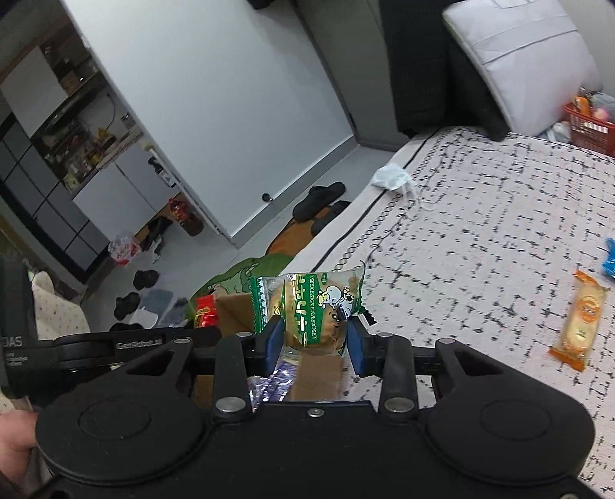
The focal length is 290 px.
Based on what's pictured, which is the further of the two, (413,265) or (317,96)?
(317,96)

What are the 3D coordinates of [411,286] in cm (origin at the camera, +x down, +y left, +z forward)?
(4.3, -12.2, 34.9)

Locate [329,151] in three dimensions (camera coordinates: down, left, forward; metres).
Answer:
(-0.578, -0.080, 1.556)

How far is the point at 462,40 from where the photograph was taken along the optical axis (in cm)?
35.8

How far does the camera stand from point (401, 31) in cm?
41.5

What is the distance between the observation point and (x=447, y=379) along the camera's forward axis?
0.224ft

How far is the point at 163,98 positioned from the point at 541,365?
1.392 meters

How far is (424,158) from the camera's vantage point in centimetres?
49.2

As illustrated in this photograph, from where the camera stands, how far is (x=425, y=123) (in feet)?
1.659

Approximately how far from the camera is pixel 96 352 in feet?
0.375

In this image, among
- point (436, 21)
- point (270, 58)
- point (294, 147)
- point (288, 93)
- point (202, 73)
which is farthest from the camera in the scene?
point (294, 147)

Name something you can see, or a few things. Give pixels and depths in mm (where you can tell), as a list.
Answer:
- open cardboard box [235,311]: 376 mm
- green-wrapped pastry [309,307]: 139 mm
- patterned bedspread [481,230]: 346 mm
- orange-wrapped snack [580,324]
- blue packet [609,261]

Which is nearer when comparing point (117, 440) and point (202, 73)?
point (117, 440)

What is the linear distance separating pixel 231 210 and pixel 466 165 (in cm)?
115.5

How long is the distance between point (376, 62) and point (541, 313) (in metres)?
1.238

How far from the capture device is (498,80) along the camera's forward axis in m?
0.365

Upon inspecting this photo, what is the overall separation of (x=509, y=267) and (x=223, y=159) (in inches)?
48.93

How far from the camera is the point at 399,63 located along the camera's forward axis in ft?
1.522
